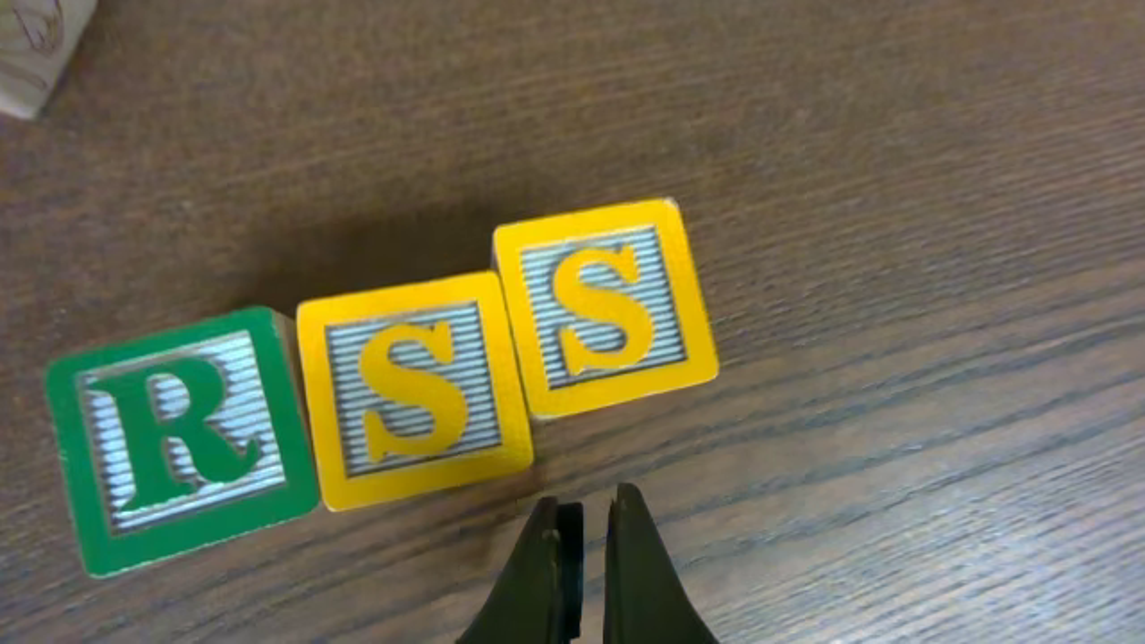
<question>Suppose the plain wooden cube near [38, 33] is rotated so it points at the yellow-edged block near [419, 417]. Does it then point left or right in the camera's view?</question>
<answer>Right.</answer>
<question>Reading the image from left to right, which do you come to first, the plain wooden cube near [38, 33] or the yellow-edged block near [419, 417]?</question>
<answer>The plain wooden cube.</answer>
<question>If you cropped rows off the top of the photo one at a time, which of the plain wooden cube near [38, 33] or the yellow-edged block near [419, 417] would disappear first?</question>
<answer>The plain wooden cube.</answer>
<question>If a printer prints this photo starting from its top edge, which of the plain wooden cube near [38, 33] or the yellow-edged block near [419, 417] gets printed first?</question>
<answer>The plain wooden cube.</answer>
